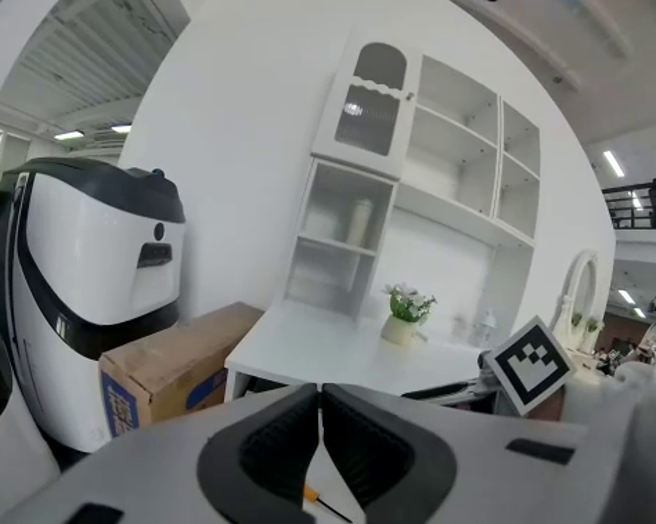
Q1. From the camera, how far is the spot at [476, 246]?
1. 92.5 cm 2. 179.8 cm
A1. 1. 92.5 cm

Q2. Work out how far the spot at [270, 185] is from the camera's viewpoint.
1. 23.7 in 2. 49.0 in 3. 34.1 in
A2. 3. 34.1 in

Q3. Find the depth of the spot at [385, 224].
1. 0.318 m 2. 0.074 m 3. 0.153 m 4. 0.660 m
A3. 4. 0.660 m

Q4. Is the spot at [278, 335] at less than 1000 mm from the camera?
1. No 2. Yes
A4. 2. Yes

